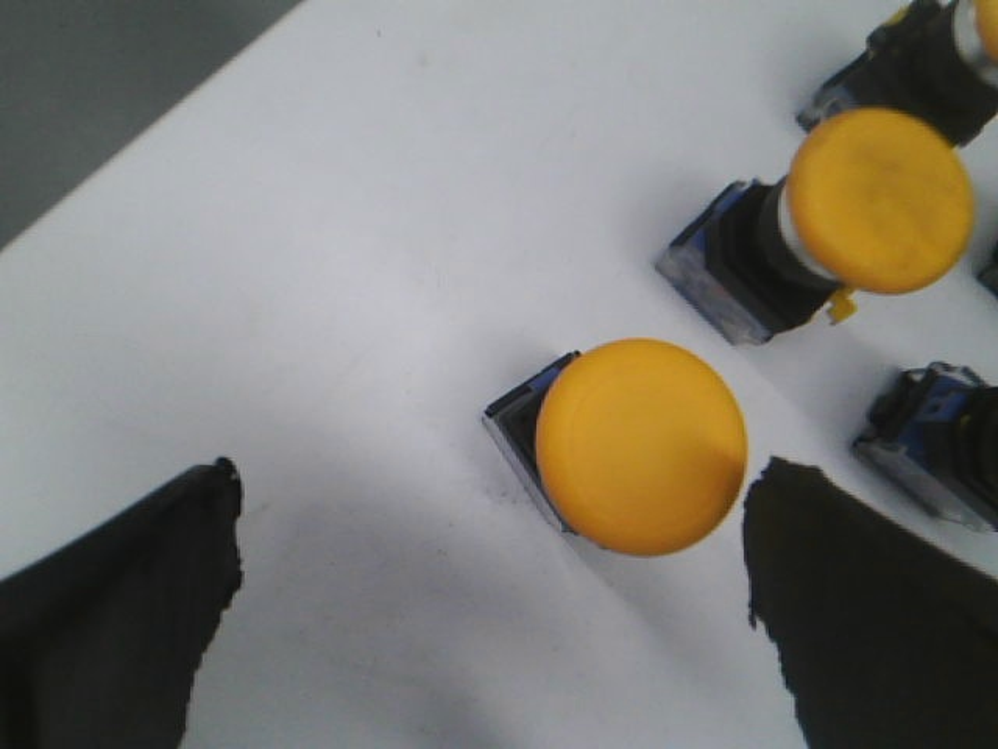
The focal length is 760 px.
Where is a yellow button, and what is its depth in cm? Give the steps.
Position in the image: (640, 445)
Endpoints: (641, 339), (641, 556)
Size in pixels = 556 - 339 = 217 px
Real size ≈ 3.8 cm
Distance = focal length × real size / size in pixels = 760 × 3.8 / 217 = 13.3 cm
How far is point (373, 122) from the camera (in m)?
0.215
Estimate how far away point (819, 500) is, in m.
0.093
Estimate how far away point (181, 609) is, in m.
0.089
